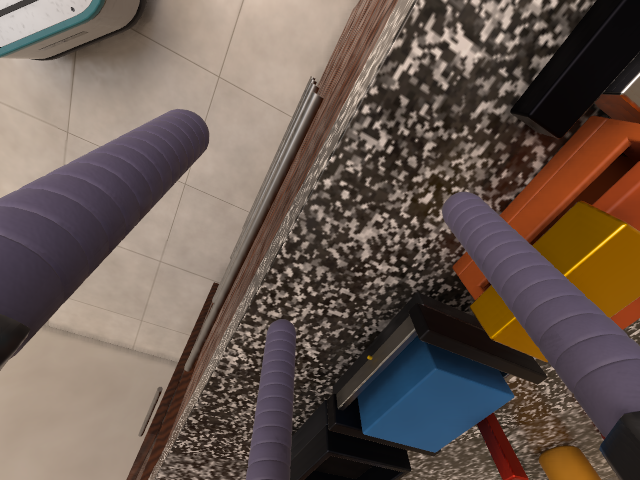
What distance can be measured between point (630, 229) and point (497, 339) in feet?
0.265

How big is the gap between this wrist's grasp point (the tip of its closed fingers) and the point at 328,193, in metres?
0.084

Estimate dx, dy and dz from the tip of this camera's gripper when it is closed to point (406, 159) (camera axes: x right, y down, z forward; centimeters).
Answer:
(6.4, -5.3, 6.6)

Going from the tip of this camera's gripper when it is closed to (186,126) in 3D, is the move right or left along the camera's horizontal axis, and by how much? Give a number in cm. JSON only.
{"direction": "left", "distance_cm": 3.9}

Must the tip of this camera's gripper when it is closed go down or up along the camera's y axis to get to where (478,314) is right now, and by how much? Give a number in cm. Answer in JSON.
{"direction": "down", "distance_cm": 5.0}

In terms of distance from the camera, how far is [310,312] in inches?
11.00

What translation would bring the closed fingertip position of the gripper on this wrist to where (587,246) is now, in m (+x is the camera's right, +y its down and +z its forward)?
(0.132, 0.007, 0.001)

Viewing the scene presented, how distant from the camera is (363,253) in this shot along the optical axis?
0.247 metres

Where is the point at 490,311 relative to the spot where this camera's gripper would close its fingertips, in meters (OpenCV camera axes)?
(0.105, 0.046, 0.034)

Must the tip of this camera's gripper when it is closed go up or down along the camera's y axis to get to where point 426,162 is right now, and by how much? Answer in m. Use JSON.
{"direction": "up", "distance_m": 0.052}

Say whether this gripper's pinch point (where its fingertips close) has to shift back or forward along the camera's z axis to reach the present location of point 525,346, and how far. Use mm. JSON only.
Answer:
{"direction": "forward", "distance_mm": 31}

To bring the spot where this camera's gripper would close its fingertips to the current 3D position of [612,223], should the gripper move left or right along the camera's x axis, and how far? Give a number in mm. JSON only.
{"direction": "right", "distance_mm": 139}

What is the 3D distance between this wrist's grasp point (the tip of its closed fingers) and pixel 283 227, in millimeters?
135

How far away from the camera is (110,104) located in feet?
3.323

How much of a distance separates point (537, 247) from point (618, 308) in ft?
0.167

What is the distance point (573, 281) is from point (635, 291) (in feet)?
0.121

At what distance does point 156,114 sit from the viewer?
3.390 ft

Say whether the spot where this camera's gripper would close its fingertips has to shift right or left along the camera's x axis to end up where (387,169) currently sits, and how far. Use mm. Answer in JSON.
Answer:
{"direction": "right", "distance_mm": 52}

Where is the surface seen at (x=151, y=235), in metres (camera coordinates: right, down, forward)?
(-0.733, -0.020, 1.279)

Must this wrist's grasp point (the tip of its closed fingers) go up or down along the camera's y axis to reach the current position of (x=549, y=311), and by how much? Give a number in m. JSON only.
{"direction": "down", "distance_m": 0.021}
